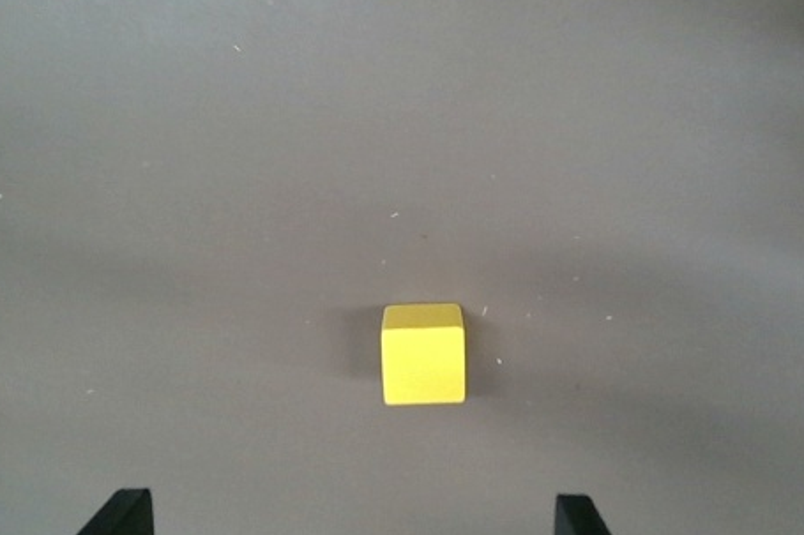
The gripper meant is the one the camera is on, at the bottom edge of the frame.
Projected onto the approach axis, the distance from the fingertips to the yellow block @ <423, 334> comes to 0.241m.
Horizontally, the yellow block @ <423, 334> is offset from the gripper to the right.
